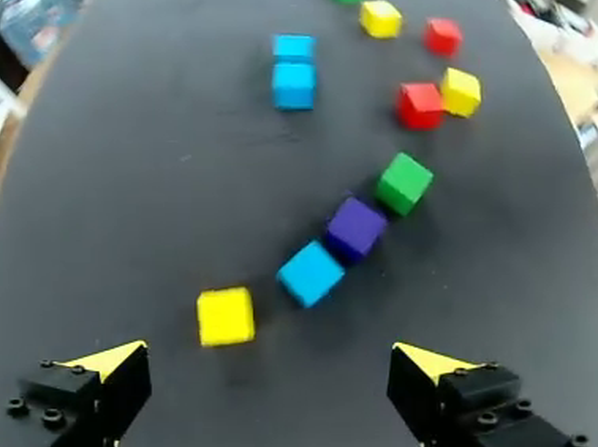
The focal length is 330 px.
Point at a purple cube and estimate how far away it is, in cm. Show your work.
Location: (356, 226)
Edges: (339, 252), (369, 207)
Apparent size = √((369 − 339)² + (252 − 207)²) = 54 px
Real size ≈ 3.6 cm
Depth = focal length × real size / apparent size = 330 × 3.6 / 54 = 22.0 cm
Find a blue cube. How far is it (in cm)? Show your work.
Location: (310, 274)
Edges: (291, 293), (330, 254)
Apparent size = √((330 − 291)² + (293 − 254)²) = 55 px
Real size ≈ 3.5 cm
Depth = focal length × real size / apparent size = 330 × 3.5 / 55 = 21.0 cm
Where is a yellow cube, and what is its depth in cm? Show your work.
Location: (223, 310)
Edges: (197, 320), (252, 313)
Apparent size = √((252 − 197)² + (320 − 313)²) = 55 px
Real size ≈ 3.5 cm
Depth = focal length × real size / apparent size = 330 × 3.5 / 55 = 21.0 cm
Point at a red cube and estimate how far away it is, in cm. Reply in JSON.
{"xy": [420, 101], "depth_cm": 24.5}
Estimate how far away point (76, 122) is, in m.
0.31
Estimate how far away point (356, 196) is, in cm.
25.4
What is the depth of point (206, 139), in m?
0.28
